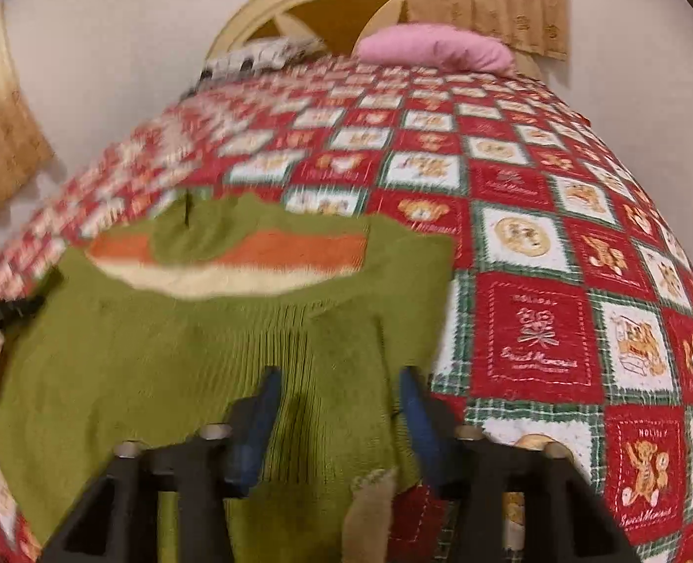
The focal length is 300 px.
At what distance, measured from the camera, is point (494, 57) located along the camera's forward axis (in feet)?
2.322

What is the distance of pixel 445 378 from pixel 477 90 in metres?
0.739

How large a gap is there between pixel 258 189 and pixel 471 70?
3.001 ft

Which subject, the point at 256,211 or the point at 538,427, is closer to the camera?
the point at 538,427

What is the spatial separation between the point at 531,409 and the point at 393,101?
55.9 centimetres

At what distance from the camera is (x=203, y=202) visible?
302mm

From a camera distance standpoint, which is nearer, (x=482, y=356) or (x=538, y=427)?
(x=538, y=427)

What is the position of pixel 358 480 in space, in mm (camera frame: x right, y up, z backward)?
(6, -86, -110)

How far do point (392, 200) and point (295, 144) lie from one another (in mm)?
206

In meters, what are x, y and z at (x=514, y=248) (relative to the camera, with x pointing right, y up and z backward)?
(0.135, 0.028, -0.217)

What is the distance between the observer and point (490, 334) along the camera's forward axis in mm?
172

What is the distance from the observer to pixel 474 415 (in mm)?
141

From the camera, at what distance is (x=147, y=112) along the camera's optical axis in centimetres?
161.8

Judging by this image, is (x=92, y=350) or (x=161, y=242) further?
(x=161, y=242)

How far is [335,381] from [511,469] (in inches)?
3.83

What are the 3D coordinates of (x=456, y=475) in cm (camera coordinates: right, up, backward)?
(2.9, -4.9, -6.2)

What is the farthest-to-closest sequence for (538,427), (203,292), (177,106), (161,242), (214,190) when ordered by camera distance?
(177,106)
(214,190)
(161,242)
(203,292)
(538,427)

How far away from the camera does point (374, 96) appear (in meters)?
0.546

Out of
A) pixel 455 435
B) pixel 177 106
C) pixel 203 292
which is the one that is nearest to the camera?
pixel 455 435

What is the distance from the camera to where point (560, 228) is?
0.228 meters

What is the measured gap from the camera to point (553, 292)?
7.24 inches

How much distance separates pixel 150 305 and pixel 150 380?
7.0 centimetres

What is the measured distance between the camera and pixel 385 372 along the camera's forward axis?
14.2cm
